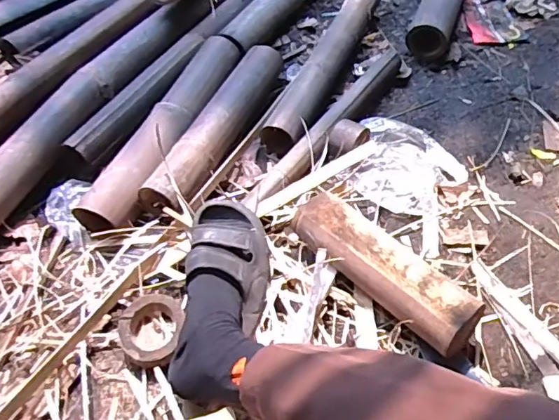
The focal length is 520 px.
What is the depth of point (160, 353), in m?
0.683
